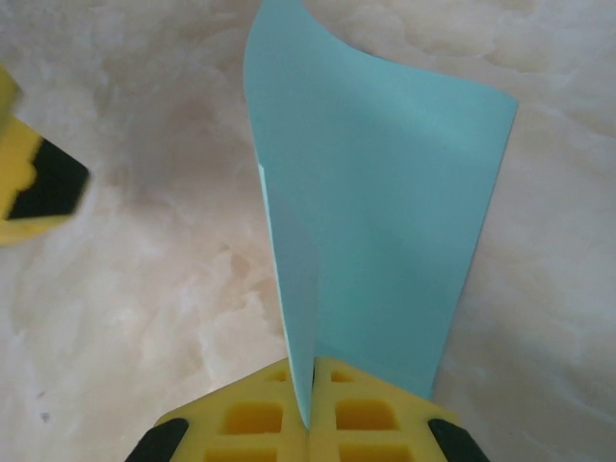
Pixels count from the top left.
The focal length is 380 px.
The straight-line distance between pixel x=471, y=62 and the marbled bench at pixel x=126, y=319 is 169 millimetres.
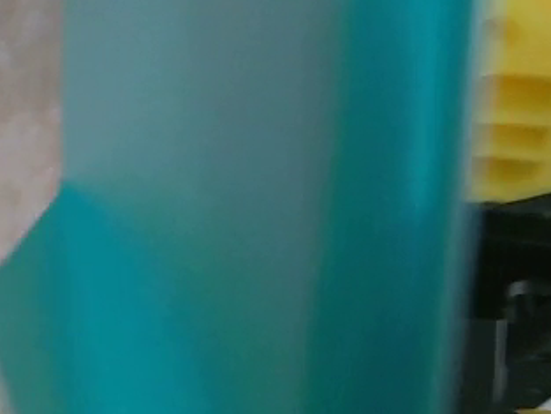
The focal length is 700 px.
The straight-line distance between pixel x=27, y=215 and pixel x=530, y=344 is 230 millimetres.
